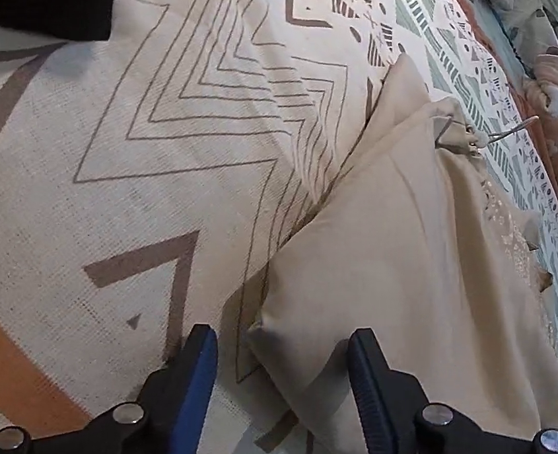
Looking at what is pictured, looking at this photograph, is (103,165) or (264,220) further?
(264,220)

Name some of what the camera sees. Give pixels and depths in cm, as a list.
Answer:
- large beige garment (418, 263): 18.6 cm
- patterned bedspread (30, 157): 9.0 cm

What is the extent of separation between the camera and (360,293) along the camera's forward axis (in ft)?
0.498

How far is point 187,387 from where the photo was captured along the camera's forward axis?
0.283ft

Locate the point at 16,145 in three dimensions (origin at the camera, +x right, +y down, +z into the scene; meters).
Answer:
(-0.068, -0.021, 0.088)

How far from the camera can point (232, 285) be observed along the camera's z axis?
13.7 centimetres

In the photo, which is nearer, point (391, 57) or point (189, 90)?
point (189, 90)

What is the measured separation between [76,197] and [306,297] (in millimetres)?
78

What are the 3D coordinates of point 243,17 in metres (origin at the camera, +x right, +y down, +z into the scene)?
(-0.016, -0.094, 0.165)

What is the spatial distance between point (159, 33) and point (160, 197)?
63 millimetres

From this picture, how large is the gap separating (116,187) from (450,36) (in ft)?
1.974

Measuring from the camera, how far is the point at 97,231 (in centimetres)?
10.2

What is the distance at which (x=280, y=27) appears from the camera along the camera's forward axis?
20.3 centimetres

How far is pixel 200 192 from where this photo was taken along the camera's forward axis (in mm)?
133

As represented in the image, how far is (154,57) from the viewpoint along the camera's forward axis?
0.128 meters

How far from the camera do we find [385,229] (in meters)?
0.176

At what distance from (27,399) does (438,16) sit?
0.651 meters

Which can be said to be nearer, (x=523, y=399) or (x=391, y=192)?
(x=391, y=192)
